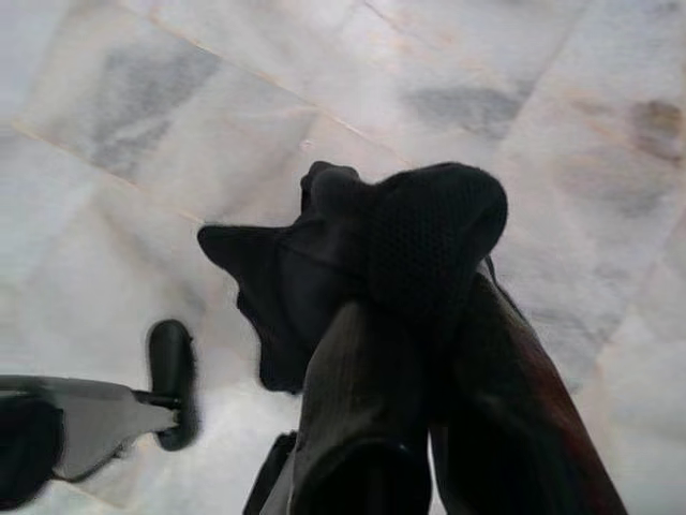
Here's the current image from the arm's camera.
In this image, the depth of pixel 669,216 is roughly 0.710 meters.
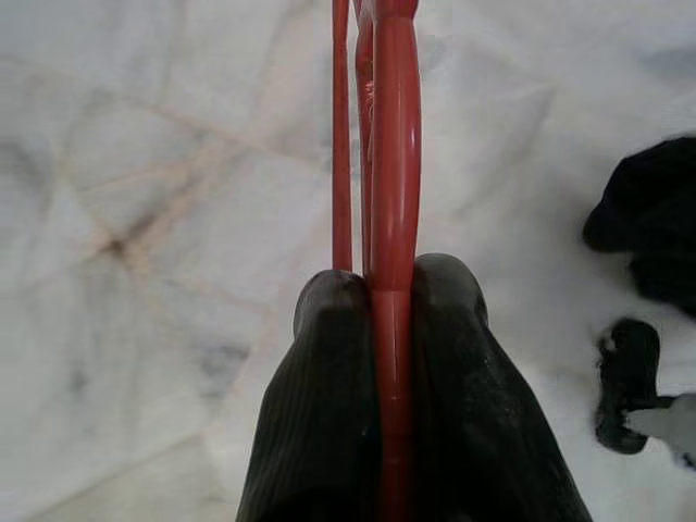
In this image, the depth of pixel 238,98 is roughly 0.653 meters.
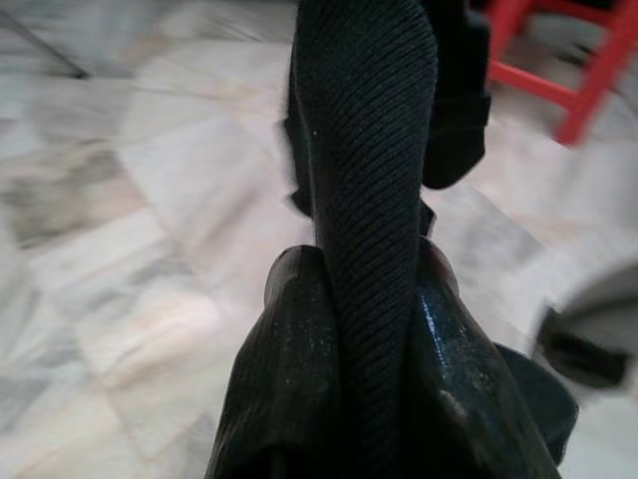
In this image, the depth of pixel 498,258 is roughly 0.851 meters.
